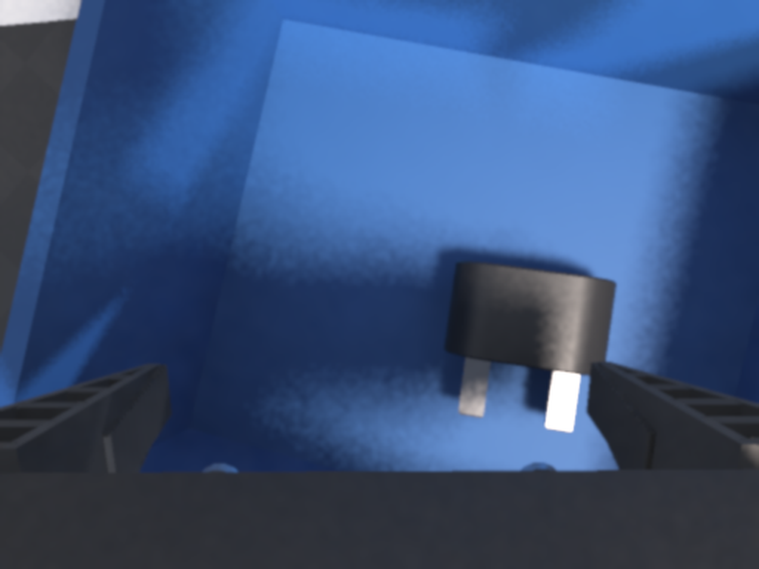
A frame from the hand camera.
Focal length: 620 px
In which lateral direction, left or right, does the plug sit relative to the gripper?
I'm going with right.

Should the hand be moved left or right to match up with the spot at pixel (233, 165)?
Left.

For a student exercise: find the displacement, in the gripper frame, from the fingertips to the bin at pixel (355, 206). Measure in metres.
That's 0.007 meters left, 0.024 meters up and 0.066 meters forward.

